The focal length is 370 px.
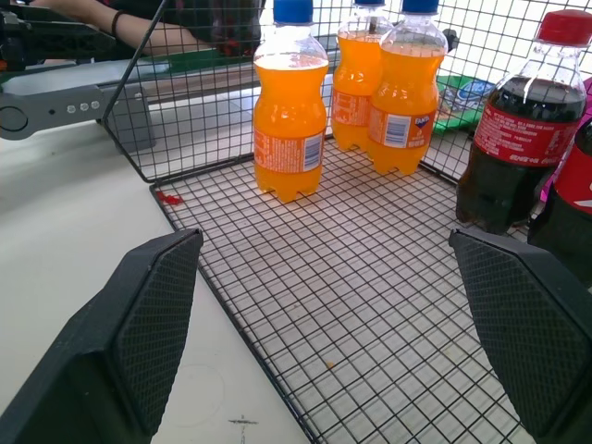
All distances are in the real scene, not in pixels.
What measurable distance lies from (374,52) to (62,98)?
305mm

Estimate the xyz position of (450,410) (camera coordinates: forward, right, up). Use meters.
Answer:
(0.191, 0.083, -0.100)

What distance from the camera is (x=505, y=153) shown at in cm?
25.9

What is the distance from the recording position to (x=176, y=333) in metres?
0.08

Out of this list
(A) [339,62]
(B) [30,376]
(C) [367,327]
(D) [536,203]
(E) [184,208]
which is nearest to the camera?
(B) [30,376]

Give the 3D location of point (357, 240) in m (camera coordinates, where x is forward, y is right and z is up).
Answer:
(0.297, 0.054, -0.015)

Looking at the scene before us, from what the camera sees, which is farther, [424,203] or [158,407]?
[424,203]

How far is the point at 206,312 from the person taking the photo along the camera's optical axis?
0.24 m

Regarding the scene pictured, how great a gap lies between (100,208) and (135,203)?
30 mm

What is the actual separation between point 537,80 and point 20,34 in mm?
427

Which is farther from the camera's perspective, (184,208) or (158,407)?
(184,208)

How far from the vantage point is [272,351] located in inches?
8.53

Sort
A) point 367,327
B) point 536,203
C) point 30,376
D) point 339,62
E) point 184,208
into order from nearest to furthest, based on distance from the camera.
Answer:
point 30,376
point 367,327
point 536,203
point 184,208
point 339,62

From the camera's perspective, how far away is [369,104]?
0.38 meters

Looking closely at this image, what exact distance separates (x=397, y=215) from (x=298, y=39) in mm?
167

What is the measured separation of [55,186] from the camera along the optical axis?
35.8 centimetres

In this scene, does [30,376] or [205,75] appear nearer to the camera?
[30,376]

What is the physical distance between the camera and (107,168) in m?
0.38

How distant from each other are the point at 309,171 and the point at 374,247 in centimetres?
8.8

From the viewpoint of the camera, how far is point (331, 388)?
0.20 m

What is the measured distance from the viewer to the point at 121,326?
59 mm

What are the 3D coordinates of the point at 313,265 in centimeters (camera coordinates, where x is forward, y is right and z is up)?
(27.5, 1.6, -3.3)

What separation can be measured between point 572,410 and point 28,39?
1.458 feet
